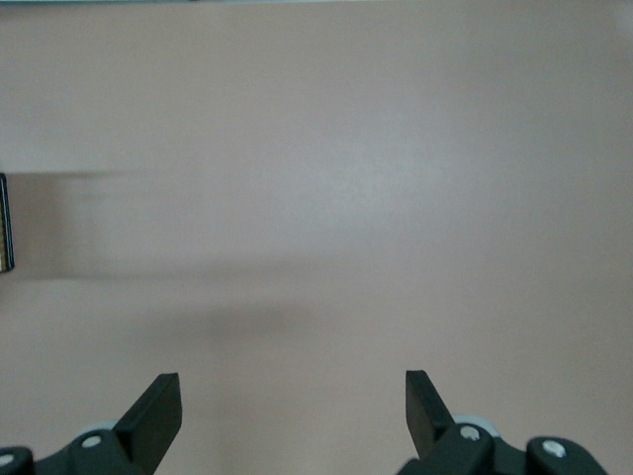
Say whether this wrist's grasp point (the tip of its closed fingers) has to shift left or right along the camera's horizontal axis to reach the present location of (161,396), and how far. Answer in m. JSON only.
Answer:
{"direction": "left", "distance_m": 0.044}

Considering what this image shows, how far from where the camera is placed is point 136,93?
606 millimetres

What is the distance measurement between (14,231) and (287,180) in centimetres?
44.8

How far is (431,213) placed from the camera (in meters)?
0.621

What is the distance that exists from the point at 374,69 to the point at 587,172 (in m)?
0.387

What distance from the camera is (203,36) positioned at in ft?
1.978

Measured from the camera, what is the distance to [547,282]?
2.063ft

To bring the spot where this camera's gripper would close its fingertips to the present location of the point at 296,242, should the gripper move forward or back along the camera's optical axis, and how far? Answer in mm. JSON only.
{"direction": "forward", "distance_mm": 457}

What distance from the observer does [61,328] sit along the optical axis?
24.43 inches

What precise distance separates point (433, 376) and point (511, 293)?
18.9cm

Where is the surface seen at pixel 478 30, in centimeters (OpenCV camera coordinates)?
(25.5, -33.5, 60.8)

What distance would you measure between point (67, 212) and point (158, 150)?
0.584ft

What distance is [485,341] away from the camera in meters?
0.633

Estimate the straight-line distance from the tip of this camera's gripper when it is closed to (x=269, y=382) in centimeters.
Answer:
50.5

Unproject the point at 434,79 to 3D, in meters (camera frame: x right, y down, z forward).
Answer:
(0.185, -0.256, 0.611)

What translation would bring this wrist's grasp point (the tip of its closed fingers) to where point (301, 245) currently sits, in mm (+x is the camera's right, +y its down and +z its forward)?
(-18, -49, 457)

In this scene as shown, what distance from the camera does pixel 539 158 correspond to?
61.8 cm

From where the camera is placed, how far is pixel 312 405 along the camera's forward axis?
63.4 centimetres

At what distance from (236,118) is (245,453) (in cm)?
55.3

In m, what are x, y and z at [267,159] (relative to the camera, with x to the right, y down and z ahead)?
(-0.082, -0.127, 0.614)

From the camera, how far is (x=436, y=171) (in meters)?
0.618

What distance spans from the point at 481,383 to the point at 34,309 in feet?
2.451
